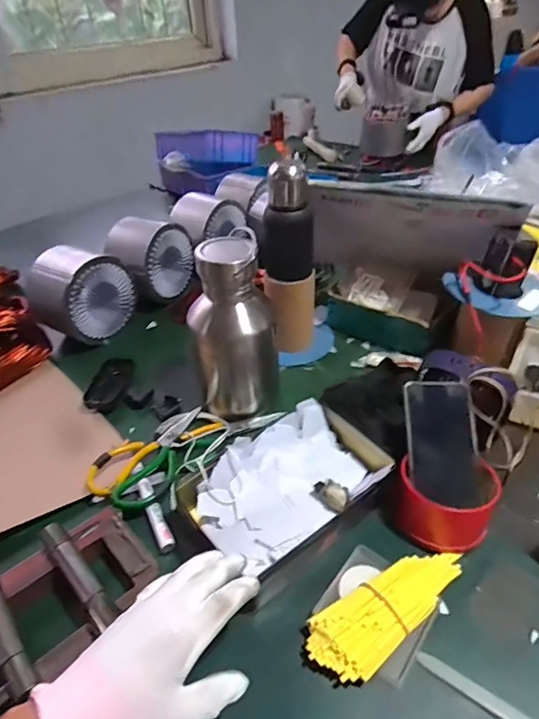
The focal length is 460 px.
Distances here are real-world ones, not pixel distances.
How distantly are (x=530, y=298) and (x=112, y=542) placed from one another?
64.3 cm

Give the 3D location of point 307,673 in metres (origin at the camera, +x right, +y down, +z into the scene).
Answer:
(0.034, 0.283, 0.418)

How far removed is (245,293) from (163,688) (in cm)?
42.8

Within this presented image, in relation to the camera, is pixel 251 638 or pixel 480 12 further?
pixel 480 12

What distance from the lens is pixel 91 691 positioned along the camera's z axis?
1.008ft

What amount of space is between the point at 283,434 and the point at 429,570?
0.709 feet

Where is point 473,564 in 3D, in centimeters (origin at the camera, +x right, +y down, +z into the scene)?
(21.8, 21.9, 49.6)

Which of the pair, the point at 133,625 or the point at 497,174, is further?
the point at 497,174

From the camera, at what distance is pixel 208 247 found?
58.3 cm

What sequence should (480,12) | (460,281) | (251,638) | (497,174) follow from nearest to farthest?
(251,638) < (460,281) < (497,174) < (480,12)

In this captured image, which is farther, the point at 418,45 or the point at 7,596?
the point at 418,45

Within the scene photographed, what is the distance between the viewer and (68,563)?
479 mm

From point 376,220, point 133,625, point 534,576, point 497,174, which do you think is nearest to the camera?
point 133,625

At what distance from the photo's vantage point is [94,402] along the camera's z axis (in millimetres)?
696

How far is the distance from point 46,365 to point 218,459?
0.447 m

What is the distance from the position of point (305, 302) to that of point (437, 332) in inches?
8.65

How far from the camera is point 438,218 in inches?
26.91

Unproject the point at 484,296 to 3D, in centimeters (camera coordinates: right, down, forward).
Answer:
(31.1, -9.2, 67.0)

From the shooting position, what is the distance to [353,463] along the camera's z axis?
1.915 feet

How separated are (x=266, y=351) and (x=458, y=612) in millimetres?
371

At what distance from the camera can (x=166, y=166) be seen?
1.457 metres

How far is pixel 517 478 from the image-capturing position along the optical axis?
1.936 ft

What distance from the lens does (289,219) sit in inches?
27.12
